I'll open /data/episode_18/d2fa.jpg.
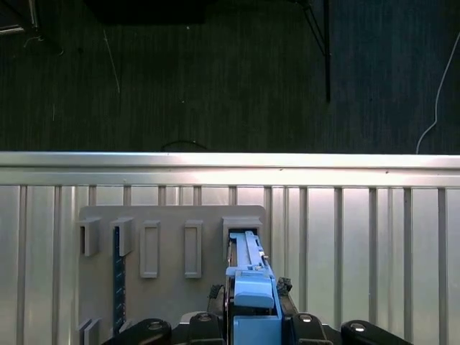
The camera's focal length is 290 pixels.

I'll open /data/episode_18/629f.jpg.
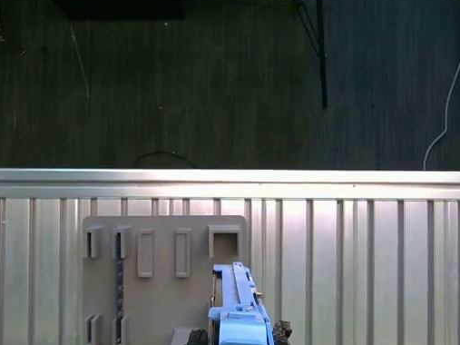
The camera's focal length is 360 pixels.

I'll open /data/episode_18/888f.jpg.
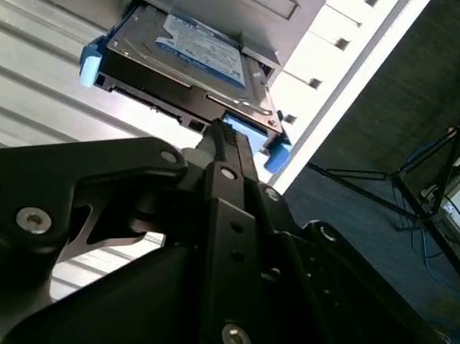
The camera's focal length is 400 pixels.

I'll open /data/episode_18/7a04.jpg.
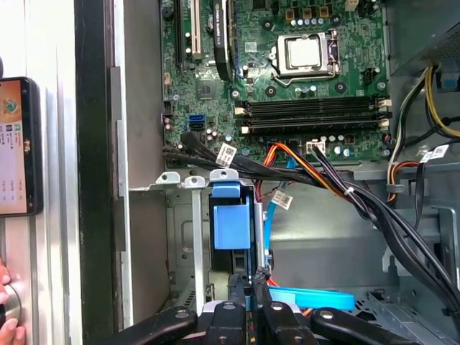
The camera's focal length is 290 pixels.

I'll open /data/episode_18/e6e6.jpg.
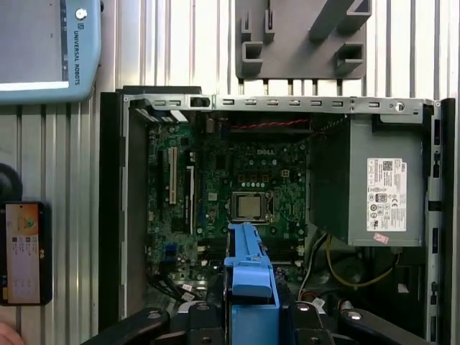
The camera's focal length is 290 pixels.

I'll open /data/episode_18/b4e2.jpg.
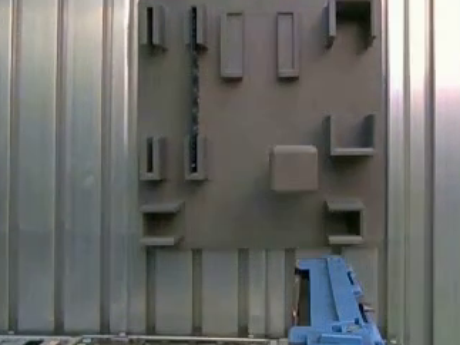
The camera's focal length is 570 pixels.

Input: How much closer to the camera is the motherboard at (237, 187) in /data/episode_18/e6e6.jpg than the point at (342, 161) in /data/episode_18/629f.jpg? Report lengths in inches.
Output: 35.2 inches
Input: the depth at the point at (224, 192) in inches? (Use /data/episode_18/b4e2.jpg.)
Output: 18.9 inches
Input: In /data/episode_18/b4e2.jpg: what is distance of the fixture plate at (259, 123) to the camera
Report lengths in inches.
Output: 18.6 inches
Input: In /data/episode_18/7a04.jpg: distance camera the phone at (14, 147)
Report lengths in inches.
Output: 13.2 inches
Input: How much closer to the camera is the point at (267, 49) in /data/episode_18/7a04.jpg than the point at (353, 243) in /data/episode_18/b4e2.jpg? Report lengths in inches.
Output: 6.2 inches
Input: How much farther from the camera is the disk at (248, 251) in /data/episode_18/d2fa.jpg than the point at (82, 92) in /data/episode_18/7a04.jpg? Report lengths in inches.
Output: 1.7 inches
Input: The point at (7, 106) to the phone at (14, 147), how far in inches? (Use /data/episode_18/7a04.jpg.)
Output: 2.0 inches
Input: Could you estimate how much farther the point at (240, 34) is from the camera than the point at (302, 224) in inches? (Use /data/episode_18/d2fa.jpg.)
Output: 34.1 inches
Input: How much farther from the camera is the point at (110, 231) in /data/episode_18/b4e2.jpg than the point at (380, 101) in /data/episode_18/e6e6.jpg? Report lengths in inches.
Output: 8.3 inches
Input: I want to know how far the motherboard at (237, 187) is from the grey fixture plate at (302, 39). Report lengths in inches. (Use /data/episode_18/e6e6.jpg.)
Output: 10.0 inches
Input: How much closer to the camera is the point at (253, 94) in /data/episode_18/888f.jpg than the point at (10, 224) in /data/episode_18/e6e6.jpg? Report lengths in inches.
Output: 8.2 inches
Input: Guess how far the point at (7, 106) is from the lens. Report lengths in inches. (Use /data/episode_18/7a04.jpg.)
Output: 13.3 inches
